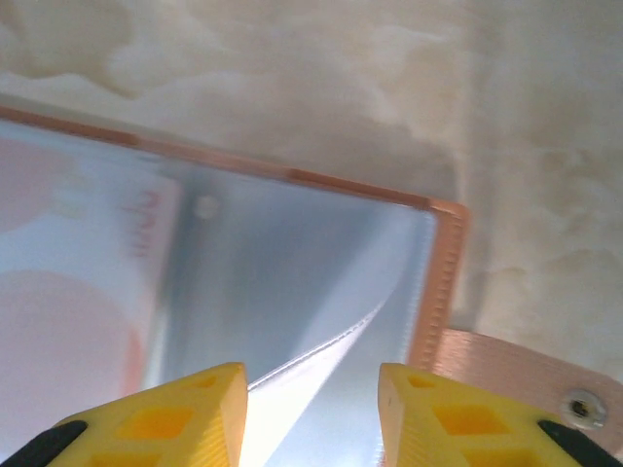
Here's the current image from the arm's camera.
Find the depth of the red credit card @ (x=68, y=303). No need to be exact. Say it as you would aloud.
Four inches.
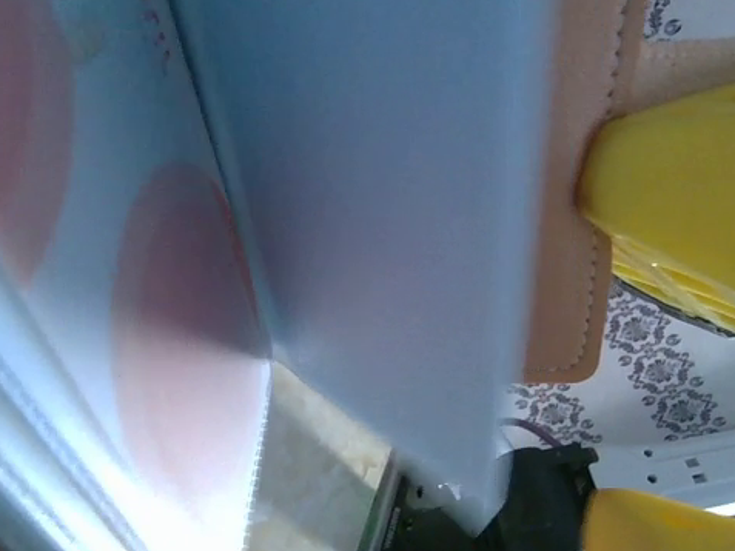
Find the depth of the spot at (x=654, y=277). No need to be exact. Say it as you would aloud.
Five inches.
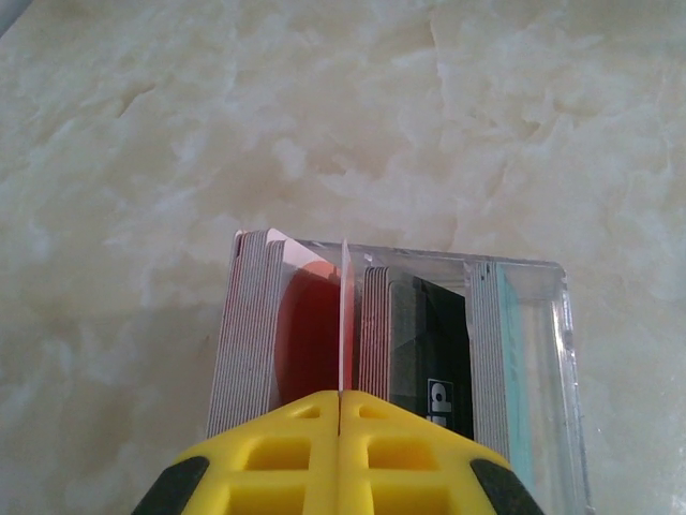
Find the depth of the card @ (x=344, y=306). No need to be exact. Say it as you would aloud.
Four inches.
